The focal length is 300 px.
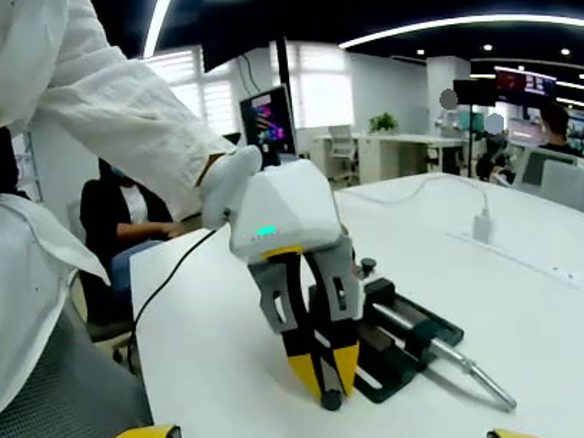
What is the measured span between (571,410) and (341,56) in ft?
18.635

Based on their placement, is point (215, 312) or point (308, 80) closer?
point (215, 312)

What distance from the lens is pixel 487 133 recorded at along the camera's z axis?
3355 millimetres

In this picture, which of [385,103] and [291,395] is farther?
[385,103]

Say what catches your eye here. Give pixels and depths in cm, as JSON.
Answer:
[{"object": "vise", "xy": [404, 332], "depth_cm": 26.0}, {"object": "stopper", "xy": [332, 398], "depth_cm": 21.7}]

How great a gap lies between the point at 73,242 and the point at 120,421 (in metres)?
0.180

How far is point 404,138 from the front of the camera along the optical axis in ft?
11.684

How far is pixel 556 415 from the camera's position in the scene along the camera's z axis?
0.148m

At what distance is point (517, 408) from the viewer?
6.79 inches

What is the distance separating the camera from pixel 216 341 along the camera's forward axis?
0.330 metres

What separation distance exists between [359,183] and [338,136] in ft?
2.548

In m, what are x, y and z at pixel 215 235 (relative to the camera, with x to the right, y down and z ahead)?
(-0.179, 0.034, 0.700)

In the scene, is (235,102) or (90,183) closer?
(90,183)

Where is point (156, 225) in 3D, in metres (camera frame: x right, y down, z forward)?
(-0.571, 0.004, 1.206)

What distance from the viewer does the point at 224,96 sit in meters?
4.414

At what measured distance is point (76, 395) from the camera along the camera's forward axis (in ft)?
0.586

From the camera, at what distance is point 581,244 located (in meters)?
0.464

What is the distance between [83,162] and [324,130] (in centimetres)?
372.3
